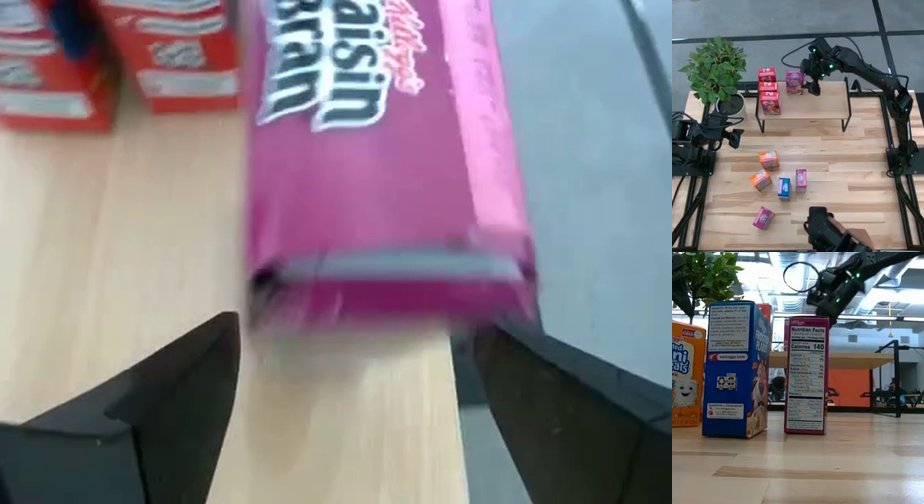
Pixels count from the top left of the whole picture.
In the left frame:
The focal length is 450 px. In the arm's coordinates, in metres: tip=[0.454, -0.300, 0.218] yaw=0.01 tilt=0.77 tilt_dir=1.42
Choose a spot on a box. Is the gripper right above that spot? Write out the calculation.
Box: pixel (388, 133)
Spot straight below the gripper: (359, 330)
Gap right in the picture ≈ -0.010 m, ignoring height (the point only appears right of the landing spot because of the viewpoint)
Gap up in the picture ≈ 0.012 m
Picture right, in the arm's axes = (cos(yaw), sin(yaw)) = (cos(0.01), sin(0.01)) = (1.000, 0.010)
Picture up, in the arm's axes = (-sin(yaw), cos(yaw)) = (-0.010, 1.000)
Move = gap right × picture right + gap up × picture up = -0.010 × (1.000, 0.010) + 0.012 × (-0.010, 1.000) = (-0.010, 0.012) m
Target = tip + move = (0.454, -0.300) + (-0.010, 0.012) = (0.444, -0.288) m
Distance to move = √((-0.010)² + 0.012²) = 0.016 m
Lined up (within 0.02 m)? 0.016 < 0.02, so yes
